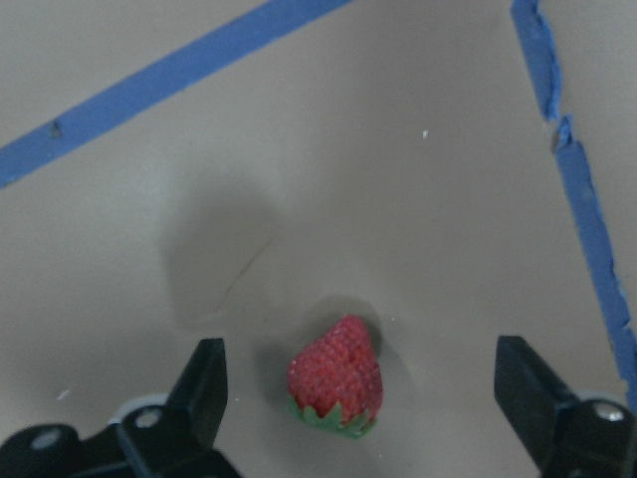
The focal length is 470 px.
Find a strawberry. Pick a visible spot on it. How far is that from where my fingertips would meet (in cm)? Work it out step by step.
Where the fingertips would meet: at (360, 350), depth ≈ 15.9 cm
Strawberry: at (334, 383), depth ≈ 14.0 cm
Forward = object depth - fingertip depth = 14.0 - 15.9 = -1.9 cm
Right of the fingertips ≈ -0.9 cm
Down from the fingertips ≈ 0.5 cm
Distance = sqrt(forward^2 + right^2 + down^2) = sqrt((-1.9)^2 + (-0.9)^2 + 0.5^2) = 2.2 cm
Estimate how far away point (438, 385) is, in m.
0.174
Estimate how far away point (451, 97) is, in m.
0.141
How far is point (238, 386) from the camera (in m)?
0.165
